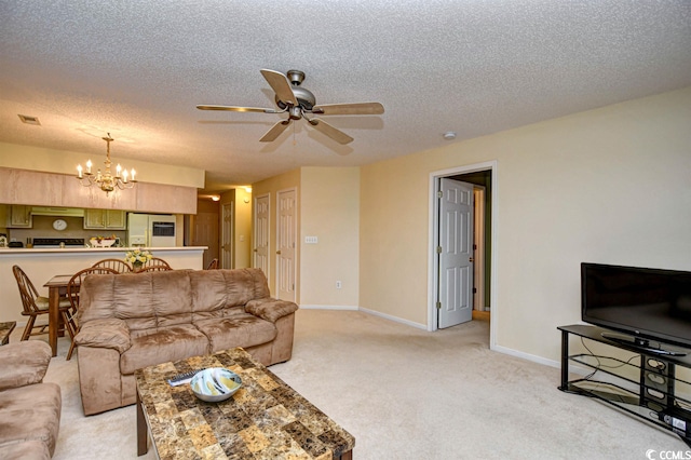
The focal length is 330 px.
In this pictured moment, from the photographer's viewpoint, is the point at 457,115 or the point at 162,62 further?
the point at 457,115

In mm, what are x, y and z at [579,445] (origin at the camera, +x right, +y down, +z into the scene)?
(1413, 1302, 1973)

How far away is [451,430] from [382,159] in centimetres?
369

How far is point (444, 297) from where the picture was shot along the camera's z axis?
445cm

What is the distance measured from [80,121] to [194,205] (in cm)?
266

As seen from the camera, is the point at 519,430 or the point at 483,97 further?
the point at 483,97

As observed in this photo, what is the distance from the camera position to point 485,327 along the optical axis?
449 centimetres

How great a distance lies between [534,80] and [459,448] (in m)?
2.55

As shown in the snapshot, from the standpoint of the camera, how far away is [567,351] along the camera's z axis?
8.54ft

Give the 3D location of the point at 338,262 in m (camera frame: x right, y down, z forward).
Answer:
(-0.12, 0.56, 5.55)

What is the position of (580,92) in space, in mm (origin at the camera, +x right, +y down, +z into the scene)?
(1848, -1083, 2568)

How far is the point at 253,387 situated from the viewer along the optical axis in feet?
5.71

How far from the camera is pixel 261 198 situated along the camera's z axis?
274 inches

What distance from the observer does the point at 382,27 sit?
1.82 m

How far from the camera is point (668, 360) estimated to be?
6.72 feet

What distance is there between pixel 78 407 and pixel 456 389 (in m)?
2.83

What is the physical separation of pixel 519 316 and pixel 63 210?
7.14 m

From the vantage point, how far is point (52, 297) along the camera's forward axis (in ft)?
10.7

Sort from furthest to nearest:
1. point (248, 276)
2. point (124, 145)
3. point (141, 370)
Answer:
point (124, 145), point (248, 276), point (141, 370)

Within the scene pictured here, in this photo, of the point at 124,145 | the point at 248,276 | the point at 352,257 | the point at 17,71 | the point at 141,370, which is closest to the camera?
the point at 141,370

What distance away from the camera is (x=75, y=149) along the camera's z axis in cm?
454

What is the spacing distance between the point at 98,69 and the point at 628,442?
4257 mm

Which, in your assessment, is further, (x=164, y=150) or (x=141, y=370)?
(x=164, y=150)
